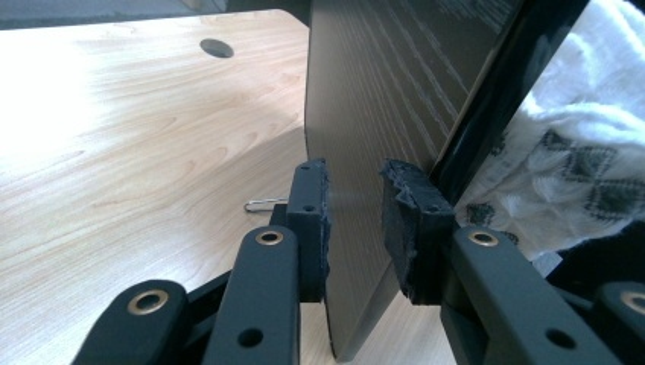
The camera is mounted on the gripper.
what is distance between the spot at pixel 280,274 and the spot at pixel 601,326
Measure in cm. 5.8
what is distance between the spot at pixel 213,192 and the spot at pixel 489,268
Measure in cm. 29.6
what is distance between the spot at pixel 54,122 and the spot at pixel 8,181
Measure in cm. 7.3
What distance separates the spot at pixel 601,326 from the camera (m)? 0.059
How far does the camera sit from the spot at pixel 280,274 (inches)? 2.4
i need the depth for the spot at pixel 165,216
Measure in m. 0.288
